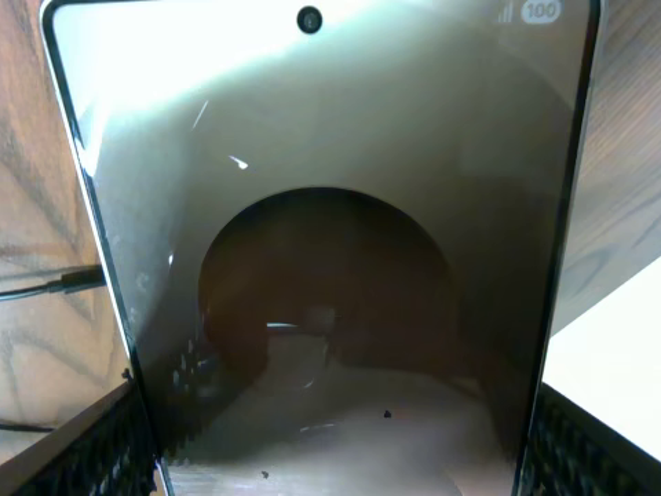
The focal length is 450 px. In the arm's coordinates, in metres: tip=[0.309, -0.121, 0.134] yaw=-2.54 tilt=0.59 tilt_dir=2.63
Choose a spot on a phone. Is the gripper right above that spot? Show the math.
Phone: at (324, 143)
Going straight down, the gripper lands at: (343, 407)
Error right in the picture ≈ 0.004 m
Error up in the picture ≈ 0.052 m
Picture right, in the arm's axes = (cos(yaw), sin(yaw)) = (cos(-2.54), sin(-2.54)) = (-0.824, -0.566)
Picture up, in the arm's axes = (-sin(yaw), cos(yaw)) = (0.566, -0.824)
Move = error right × picture right + error up × picture up = 0.004 × (-0.824, -0.566) + 0.052 × (0.566, -0.824) = (0.026, -0.045) m
Goal = tip + move = (0.309, -0.121) + (0.026, -0.045) = (0.335, -0.166) m
Length of the move = √(0.026² + (-0.045)²) = 0.052 m
Lined up (within 0.02 m)? 0.052 ≥ 0.02, so no
